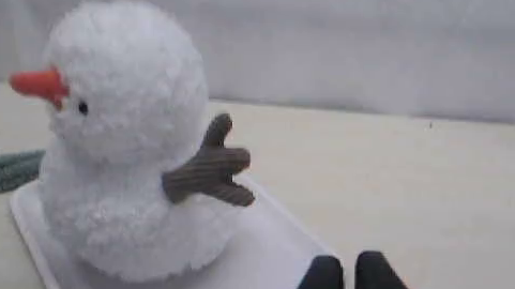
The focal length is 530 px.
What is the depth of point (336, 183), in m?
0.553
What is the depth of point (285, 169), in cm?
56.5
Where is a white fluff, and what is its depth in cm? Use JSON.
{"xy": [125, 59], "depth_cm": 28.8}
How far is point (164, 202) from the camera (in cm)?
33.9
